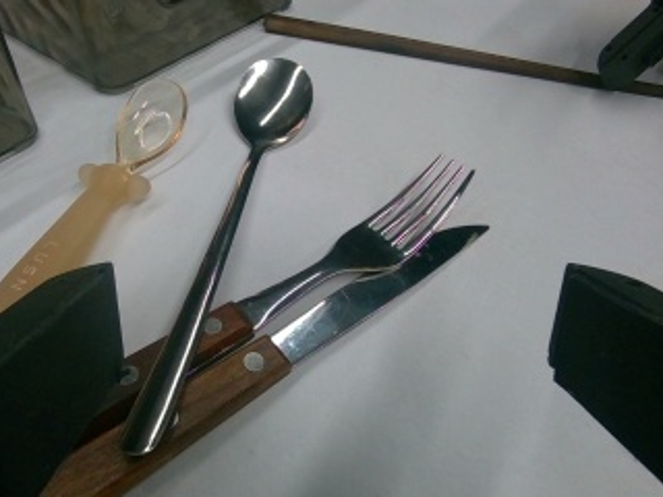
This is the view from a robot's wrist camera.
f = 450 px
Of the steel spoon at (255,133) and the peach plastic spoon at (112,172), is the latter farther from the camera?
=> no
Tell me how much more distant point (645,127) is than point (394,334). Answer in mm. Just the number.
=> 118
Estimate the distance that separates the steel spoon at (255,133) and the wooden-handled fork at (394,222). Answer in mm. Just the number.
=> 73
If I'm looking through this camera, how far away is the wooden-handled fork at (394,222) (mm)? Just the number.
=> 185
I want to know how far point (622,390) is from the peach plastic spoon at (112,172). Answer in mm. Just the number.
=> 162
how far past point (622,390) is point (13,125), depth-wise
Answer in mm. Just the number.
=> 88
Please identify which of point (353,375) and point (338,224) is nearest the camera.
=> point (353,375)
